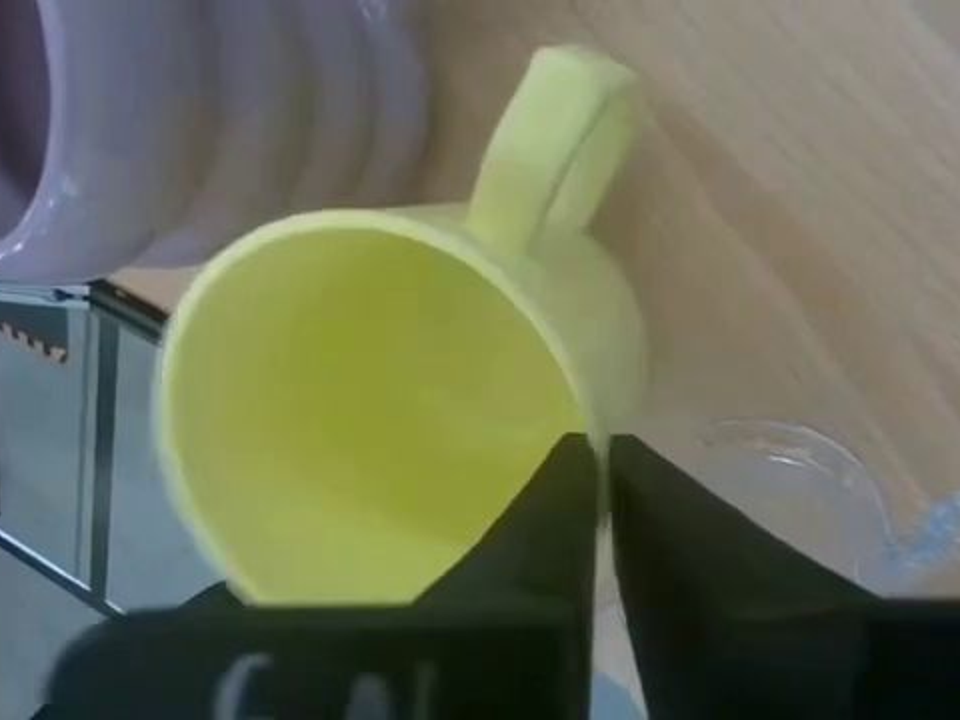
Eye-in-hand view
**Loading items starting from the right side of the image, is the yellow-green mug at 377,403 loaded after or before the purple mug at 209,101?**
Before.

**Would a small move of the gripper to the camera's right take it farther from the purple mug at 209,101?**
Yes.

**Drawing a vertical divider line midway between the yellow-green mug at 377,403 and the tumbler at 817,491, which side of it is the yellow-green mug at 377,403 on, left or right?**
Left.

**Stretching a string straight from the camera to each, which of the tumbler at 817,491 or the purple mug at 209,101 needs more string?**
The tumbler.

